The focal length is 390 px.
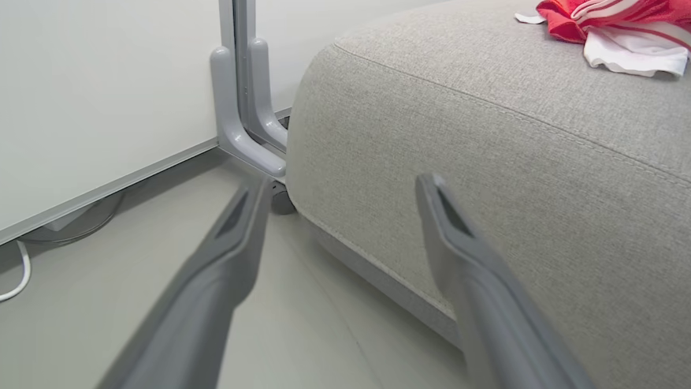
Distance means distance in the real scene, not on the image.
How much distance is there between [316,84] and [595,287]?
12.46 inches

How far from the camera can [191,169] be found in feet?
2.418

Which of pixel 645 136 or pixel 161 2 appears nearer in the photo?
pixel 645 136

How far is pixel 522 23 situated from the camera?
40.8 cm

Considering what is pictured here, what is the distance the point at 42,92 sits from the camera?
0.443 m

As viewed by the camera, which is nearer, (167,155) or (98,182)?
(98,182)

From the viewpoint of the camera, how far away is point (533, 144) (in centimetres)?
28.8

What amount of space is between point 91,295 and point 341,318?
1.087 feet

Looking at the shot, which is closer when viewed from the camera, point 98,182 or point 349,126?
point 349,126

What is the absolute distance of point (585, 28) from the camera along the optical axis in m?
0.357

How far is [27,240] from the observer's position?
0.555 m

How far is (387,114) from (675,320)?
265 mm

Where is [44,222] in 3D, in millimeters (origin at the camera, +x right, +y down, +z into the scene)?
(-407, 38, 523)

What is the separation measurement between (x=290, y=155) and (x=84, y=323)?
32.8 cm

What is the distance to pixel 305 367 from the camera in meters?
0.473

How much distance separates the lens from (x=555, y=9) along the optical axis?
1.311 feet

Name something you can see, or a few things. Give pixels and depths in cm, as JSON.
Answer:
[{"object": "seat", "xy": [559, 161], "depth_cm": 27.8}]

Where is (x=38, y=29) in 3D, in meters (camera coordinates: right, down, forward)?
(-0.343, -0.183, 0.408)
